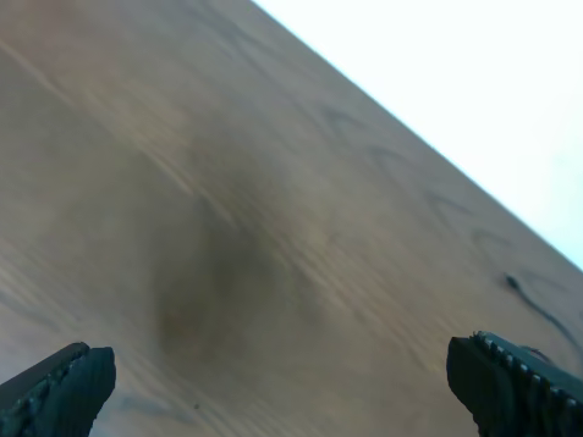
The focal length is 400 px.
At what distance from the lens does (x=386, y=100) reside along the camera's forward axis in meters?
0.643

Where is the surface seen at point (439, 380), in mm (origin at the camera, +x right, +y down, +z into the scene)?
(174, 191, 472)

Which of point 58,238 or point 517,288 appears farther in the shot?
point 517,288

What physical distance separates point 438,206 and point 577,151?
0.661 feet

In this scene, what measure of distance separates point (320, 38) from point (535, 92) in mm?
313

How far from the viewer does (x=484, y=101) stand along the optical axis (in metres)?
0.576

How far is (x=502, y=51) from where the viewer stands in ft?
1.710

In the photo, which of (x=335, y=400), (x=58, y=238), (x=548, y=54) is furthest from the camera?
(x=548, y=54)

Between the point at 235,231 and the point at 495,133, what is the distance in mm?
429

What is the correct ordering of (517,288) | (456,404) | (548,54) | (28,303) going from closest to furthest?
(28,303)
(456,404)
(548,54)
(517,288)

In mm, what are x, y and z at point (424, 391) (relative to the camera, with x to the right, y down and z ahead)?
(152, 198, 457)

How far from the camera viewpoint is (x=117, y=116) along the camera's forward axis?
1.406 ft

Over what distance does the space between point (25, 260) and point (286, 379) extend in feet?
0.861

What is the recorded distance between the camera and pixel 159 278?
0.376 m

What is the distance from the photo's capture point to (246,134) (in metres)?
0.498

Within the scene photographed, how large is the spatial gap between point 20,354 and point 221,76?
38.8 centimetres

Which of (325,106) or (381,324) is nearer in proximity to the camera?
(381,324)

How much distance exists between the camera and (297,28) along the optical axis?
62.3cm

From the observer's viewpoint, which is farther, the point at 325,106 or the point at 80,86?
the point at 325,106

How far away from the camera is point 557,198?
0.632 meters

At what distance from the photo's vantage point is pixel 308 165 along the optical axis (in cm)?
52.3

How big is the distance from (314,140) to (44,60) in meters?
0.333

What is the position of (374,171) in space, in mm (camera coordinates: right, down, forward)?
(119, -68, 576)
